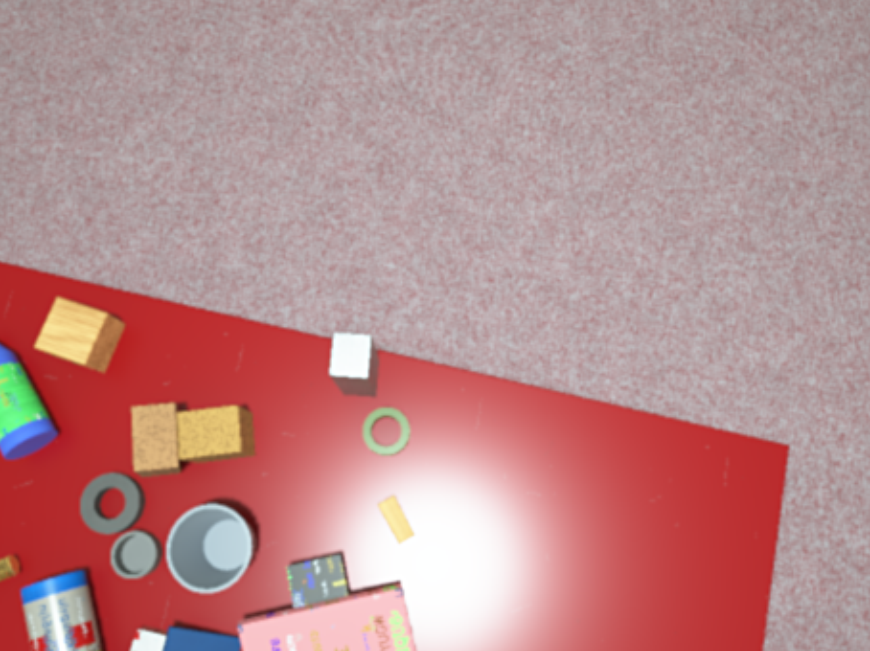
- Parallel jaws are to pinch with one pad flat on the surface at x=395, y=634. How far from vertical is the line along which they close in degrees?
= 18
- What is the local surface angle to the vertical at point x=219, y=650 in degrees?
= 63
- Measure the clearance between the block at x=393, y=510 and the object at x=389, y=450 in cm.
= 4
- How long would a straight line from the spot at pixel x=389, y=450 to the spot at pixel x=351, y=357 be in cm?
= 14
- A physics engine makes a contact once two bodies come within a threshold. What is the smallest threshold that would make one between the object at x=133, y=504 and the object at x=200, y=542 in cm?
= 6
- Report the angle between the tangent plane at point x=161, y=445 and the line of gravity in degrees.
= 77
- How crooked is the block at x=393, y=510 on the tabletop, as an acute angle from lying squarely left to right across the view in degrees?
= 61
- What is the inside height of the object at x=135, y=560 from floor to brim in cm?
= 2
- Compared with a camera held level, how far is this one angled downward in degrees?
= 78
